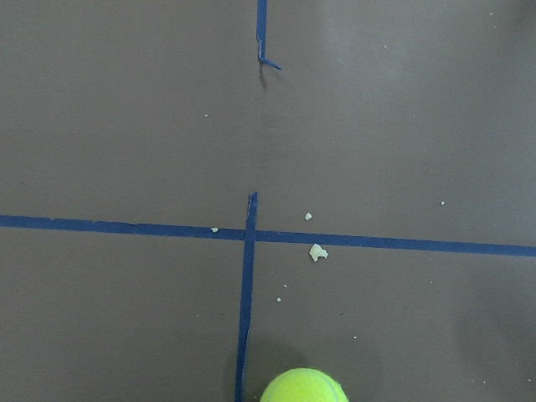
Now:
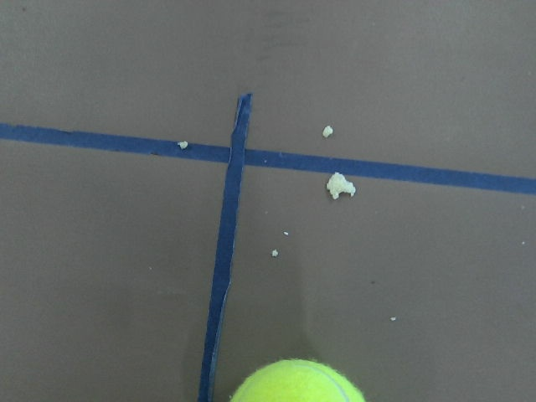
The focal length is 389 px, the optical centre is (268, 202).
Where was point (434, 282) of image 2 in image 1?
[379, 311]
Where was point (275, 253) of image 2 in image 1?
[278, 299]
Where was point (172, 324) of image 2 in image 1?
[215, 352]
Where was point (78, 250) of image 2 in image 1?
[147, 306]
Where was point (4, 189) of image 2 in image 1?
[91, 267]
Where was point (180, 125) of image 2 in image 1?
[211, 216]
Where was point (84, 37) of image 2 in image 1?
[139, 156]
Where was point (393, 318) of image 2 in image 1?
[355, 337]
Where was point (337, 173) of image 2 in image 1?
[315, 244]
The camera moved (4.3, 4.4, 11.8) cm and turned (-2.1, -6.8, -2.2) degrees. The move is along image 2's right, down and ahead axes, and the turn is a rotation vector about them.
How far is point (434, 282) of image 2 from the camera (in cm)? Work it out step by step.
Same point in image 1: (379, 311)
Lens distortion: small
With the camera's turn undone = (379, 311) rotated by (2.1, 6.8, 2.2) degrees = (425, 305)
Disparity in y = 305 - 282 = 23 px
Pixels from centre = 305 - 202 = 103 px
Depth = (focal length * move down - pixels from centre * move ahead) / disparity = (389 * 4.4 - 103 * 11.8) / 23 = (1711.6 - 1215.4) / 23 = 496.2 / 23 = 21.6 cm
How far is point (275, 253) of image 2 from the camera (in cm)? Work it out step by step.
Same point in image 1: (278, 299)
Lens distortion: small
With the camera's turn undone = (278, 299) rotated by (2.1, 6.8, 2.2) degrees = (321, 286)
Disparity in x = 321 - 275 = 46 px
Pixels from centre = 321 - 268 = 53 px
Depth = (focal length * move right - pixels from centre * move ahead) / disparity = (389 * 4.3 - 53 * 11.8) / 46 = (1672.7 - 625.4) / 46 = 1047.3 / 46 = 22.8 cm
